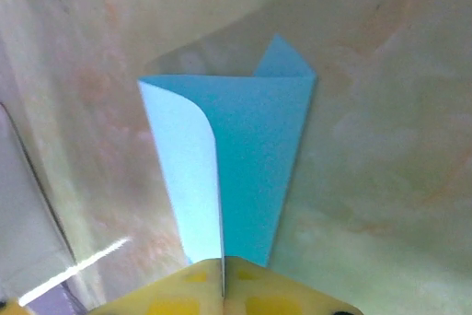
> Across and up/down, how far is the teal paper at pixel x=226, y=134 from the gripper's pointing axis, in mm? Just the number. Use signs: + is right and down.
[2, -22]
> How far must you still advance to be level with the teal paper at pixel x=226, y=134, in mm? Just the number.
39
